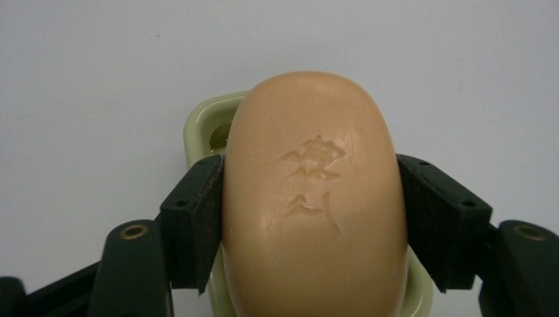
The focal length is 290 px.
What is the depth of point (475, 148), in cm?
17.1
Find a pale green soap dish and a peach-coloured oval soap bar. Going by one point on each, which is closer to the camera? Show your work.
Pale green soap dish: at (210, 118), depth ≈ 14.2 cm
Peach-coloured oval soap bar: at (315, 241), depth ≈ 7.3 cm
Comparison: 7.3 < 14.2
Answer: peach-coloured oval soap bar
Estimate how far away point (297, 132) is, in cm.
8.2
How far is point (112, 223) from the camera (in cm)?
14.9
